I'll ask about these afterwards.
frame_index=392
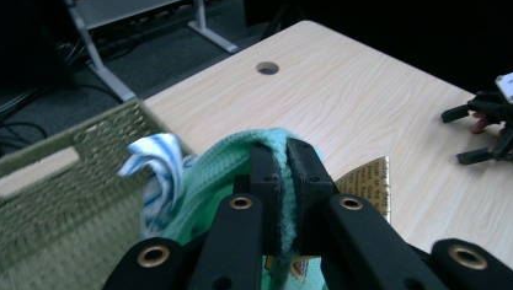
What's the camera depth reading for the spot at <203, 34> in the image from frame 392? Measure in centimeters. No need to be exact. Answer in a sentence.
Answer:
The z-distance from the camera to the spot at <203, 34> in the image from frame 392 is 186 centimeters.
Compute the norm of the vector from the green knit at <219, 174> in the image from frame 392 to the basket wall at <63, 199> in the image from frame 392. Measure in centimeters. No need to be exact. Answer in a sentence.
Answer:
The real-world distance between the green knit at <219, 174> in the image from frame 392 and the basket wall at <63, 199> in the image from frame 392 is approximately 31 centimeters.
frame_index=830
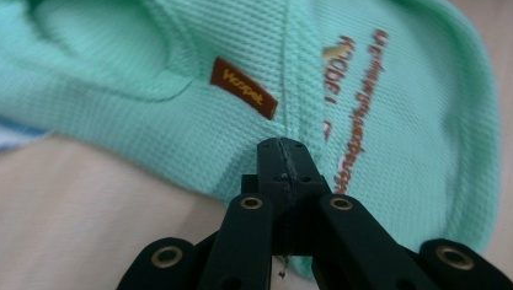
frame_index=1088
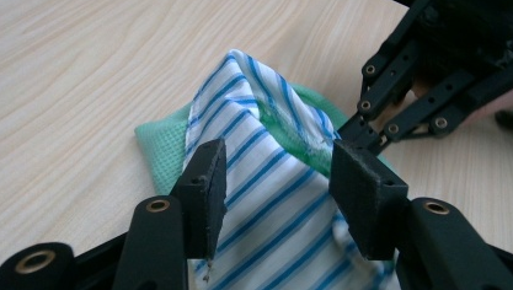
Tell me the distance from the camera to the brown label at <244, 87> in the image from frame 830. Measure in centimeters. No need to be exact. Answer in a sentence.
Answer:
From where the picture was taken, the brown label at <244, 87> in the image from frame 830 is about 10 centimeters away.
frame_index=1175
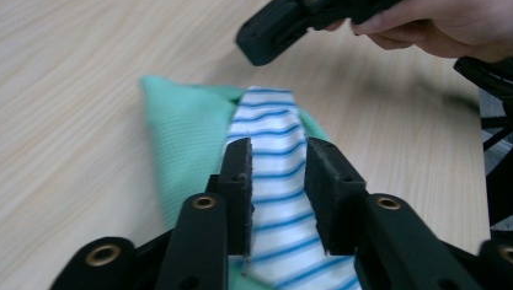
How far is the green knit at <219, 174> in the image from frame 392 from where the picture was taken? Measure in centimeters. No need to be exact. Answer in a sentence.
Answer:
The camera's distance to the green knit at <219, 174> in the image from frame 392 comes out to 12 centimeters.
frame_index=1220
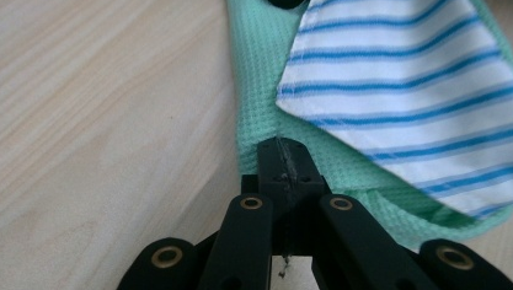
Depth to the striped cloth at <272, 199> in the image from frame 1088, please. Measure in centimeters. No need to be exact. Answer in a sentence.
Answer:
The striped cloth at <272, 199> in the image from frame 1088 has a depth from the camera of 11 centimeters.
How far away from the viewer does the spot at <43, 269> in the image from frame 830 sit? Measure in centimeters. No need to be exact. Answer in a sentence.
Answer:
The estimated depth of the spot at <43, 269> in the image from frame 830 from the camera is 9 centimeters.
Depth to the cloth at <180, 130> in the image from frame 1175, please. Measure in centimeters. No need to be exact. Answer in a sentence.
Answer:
Measured from the camera, the cloth at <180, 130> in the image from frame 1175 is 15 centimeters away.
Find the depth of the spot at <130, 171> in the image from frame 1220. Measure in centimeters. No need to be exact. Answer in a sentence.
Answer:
The range from the camera to the spot at <130, 171> in the image from frame 1220 is 11 centimeters.
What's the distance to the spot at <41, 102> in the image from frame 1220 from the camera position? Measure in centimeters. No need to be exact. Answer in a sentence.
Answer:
The distance between the lens and the spot at <41, 102> in the image from frame 1220 is 12 centimeters.
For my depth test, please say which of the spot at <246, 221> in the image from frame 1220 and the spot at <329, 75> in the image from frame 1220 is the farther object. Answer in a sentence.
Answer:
Of the spot at <246, 221> in the image from frame 1220 and the spot at <329, 75> in the image from frame 1220, the camera is farther from the spot at <329, 75> in the image from frame 1220.
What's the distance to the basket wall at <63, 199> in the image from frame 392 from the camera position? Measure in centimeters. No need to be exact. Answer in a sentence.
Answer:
By my estimate, the basket wall at <63, 199> in the image from frame 392 is 33 centimeters from the camera.
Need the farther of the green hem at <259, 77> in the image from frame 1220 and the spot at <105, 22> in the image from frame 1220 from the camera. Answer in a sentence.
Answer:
Of the pair the green hem at <259, 77> in the image from frame 1220 and the spot at <105, 22> in the image from frame 1220, the one farther out is the spot at <105, 22> in the image from frame 1220.
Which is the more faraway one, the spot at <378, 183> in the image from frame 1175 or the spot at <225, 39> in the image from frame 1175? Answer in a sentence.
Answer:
Ranking the spot at <378, 183> in the image from frame 1175 and the spot at <225, 39> in the image from frame 1175 by depth, the farther comes out as the spot at <225, 39> in the image from frame 1175.
